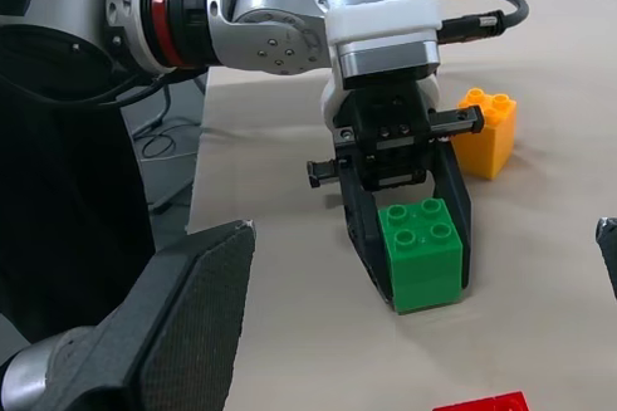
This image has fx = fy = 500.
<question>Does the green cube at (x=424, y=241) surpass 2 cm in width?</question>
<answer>Yes.</answer>
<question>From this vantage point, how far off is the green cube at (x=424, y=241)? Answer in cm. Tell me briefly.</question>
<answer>From the viewpoint of this photo, the green cube at (x=424, y=241) is 20.9 cm away.</answer>
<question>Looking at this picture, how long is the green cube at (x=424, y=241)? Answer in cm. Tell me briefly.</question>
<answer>The real-world length of the green cube at (x=424, y=241) comes to approximately 4.6 cm.</answer>
